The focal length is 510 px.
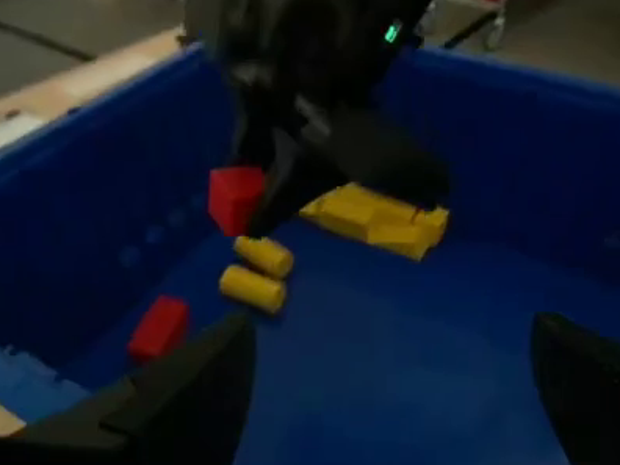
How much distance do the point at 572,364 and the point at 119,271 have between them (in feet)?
1.50

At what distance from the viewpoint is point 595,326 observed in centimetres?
45.9

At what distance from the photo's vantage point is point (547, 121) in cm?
43.4

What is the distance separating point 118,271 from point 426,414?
1.004 feet

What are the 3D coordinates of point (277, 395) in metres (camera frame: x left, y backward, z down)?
(0.028, -0.446, 0.144)

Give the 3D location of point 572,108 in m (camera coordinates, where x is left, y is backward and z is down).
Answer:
(-0.223, -0.416, -0.105)

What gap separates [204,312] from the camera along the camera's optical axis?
0.52 meters

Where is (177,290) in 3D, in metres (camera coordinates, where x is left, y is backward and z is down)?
(0.135, -0.535, 0.060)

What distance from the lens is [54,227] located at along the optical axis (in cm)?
41.1

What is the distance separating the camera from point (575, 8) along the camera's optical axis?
3.02m

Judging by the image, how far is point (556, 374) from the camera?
0.09m

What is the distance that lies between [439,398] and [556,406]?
1.181 feet

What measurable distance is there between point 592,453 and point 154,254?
480 mm

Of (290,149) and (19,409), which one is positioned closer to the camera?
(19,409)

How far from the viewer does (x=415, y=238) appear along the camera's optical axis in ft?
1.77

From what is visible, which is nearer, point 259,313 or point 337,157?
point 337,157

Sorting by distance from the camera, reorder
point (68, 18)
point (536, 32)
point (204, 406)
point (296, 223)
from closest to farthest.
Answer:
1. point (204, 406)
2. point (296, 223)
3. point (536, 32)
4. point (68, 18)

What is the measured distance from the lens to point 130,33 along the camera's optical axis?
3238 millimetres

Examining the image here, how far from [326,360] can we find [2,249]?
0.894 feet

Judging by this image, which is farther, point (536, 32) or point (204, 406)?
point (536, 32)

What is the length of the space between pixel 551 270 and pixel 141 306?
1.384ft

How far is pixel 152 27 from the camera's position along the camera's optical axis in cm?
328.3

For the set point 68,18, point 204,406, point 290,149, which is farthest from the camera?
point 68,18
